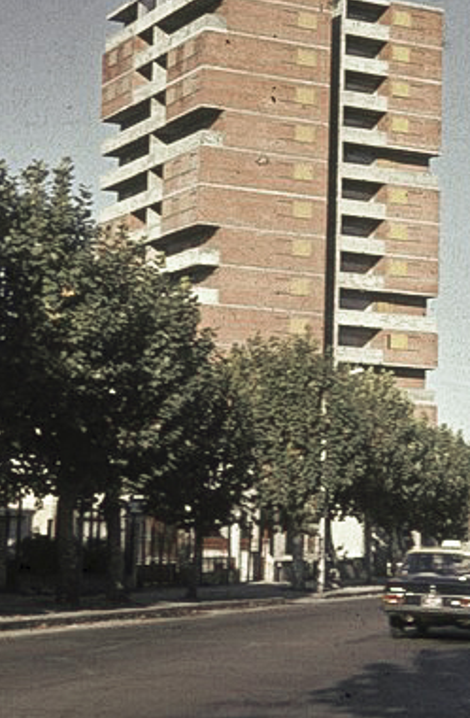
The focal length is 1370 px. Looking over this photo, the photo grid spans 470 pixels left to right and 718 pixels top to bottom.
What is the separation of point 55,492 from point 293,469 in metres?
19.8

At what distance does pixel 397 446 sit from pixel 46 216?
37.0m

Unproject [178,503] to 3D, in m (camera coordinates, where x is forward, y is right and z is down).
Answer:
(39.50, -1.60, 4.11)

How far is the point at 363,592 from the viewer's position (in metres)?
57.6

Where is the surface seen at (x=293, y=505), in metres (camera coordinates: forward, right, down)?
(52.98, 2.26, 5.61)

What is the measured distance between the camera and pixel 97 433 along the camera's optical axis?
3278 centimetres

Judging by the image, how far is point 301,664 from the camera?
67.6 ft

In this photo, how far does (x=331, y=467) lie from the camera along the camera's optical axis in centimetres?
5275

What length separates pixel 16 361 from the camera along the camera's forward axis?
27.5 m

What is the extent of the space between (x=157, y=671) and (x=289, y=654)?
4.03 meters

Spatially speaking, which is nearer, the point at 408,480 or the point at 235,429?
the point at 235,429

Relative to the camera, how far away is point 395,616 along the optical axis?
1023 inches

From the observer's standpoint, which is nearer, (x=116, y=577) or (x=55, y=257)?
(x=55, y=257)

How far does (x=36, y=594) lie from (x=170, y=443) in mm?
7979

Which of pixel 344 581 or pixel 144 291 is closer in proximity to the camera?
pixel 144 291

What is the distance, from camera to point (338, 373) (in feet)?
202

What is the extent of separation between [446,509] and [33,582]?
41676 millimetres

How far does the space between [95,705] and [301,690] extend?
3.11 meters

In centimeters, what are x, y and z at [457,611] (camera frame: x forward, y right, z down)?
(2511, 407, 460)

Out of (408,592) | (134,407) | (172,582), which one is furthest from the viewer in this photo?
(172,582)

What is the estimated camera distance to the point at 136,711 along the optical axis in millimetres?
14340

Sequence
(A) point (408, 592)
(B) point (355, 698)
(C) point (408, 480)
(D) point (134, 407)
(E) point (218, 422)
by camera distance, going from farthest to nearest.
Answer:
(C) point (408, 480), (E) point (218, 422), (D) point (134, 407), (A) point (408, 592), (B) point (355, 698)

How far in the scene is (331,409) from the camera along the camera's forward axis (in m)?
54.5
